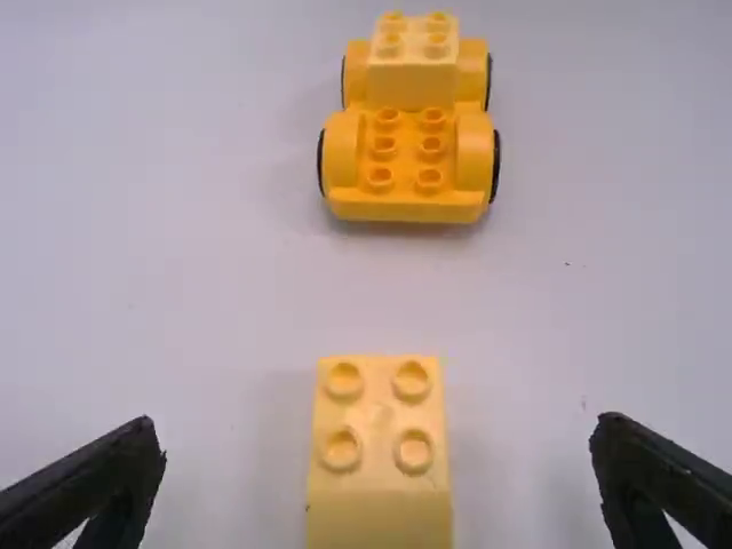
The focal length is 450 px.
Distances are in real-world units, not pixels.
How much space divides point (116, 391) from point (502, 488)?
11.6 cm

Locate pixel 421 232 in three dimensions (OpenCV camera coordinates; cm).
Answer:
(1.7, -1.7, 16.3)

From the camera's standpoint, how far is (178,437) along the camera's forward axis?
12.7 cm

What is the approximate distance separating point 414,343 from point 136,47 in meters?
0.24

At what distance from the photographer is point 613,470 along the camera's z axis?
8.7 cm

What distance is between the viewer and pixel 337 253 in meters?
0.16

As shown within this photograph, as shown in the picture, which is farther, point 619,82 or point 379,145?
point 619,82

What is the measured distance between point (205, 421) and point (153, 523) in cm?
2.7

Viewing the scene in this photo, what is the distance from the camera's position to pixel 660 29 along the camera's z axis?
0.23m

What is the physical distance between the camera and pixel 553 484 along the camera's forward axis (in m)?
0.12

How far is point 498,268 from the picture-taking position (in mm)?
153

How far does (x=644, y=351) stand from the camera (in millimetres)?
133

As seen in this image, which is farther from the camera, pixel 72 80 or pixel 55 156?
pixel 72 80

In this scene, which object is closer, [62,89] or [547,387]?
[547,387]

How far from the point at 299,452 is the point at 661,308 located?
12.0 centimetres

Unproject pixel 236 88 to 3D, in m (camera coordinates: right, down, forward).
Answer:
(-0.070, -0.095, 0.222)

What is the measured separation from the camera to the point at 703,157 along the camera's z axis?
17.7 cm

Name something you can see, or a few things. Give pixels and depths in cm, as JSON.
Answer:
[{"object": "small yellow block", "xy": [378, 503], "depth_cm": 9.4}, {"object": "pale yellow block", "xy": [412, 69], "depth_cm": 15.7}]
